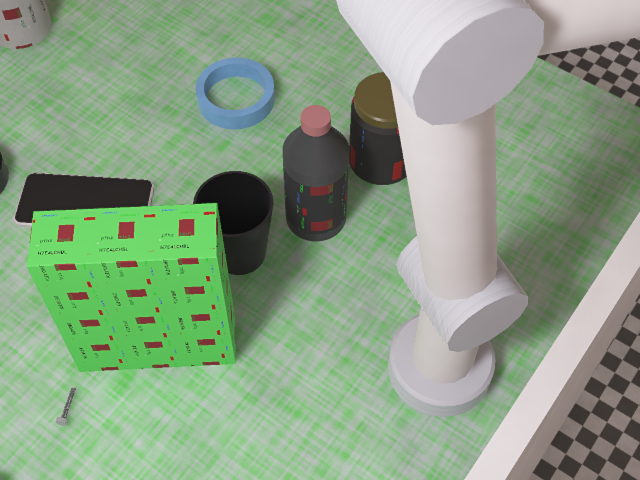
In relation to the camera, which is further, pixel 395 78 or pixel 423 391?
pixel 423 391

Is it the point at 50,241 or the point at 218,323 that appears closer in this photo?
the point at 50,241

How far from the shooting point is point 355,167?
1.097 m

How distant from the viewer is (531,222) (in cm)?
107.8

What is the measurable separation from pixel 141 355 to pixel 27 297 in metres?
0.164

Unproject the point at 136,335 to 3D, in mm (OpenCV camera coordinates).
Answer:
(-178, 93, 914)

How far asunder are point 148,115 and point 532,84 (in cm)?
48.2

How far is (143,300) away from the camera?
2.813 feet

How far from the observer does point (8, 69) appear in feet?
3.946

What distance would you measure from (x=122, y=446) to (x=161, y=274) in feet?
0.707

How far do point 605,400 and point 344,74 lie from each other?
0.926m

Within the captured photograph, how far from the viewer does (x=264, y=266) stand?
1046 mm

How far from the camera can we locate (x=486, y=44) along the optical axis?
482 millimetres

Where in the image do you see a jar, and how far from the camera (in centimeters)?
(375,133), 102.2 centimeters

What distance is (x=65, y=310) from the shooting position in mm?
865

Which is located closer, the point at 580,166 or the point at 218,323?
the point at 218,323

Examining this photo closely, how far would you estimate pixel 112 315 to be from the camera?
0.878 m

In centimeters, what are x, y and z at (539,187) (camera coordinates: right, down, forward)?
(25.7, -6.1, 110.4)
